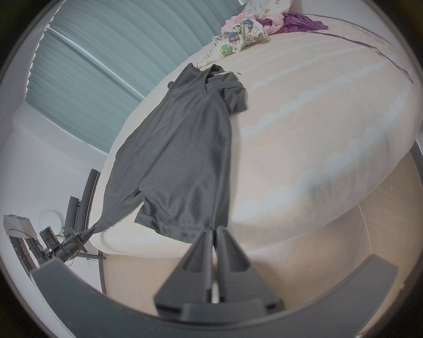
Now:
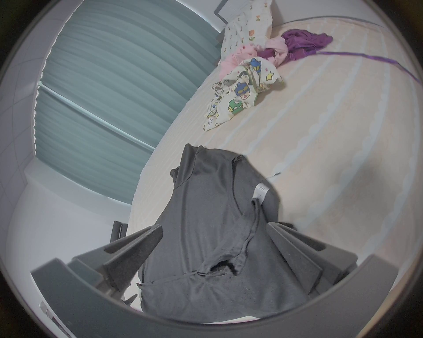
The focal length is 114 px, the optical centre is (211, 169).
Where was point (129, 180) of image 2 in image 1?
[114, 129]
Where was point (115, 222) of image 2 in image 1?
[92, 170]
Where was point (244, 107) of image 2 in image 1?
[233, 52]
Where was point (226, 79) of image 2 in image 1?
[225, 32]
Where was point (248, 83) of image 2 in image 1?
[238, 32]
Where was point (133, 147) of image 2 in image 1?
[124, 93]
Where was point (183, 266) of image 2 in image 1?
[147, 153]
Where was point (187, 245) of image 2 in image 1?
[156, 136]
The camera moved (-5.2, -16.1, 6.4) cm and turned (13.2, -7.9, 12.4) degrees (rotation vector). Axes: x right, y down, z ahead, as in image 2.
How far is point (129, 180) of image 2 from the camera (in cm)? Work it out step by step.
In image 1: (114, 129)
Lens distortion: too large to triangulate
Depth by eye: about 185.1 cm
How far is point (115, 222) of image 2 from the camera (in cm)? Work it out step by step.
In image 1: (92, 170)
Lens distortion: too large to triangulate
Depth by eye: about 171.2 cm
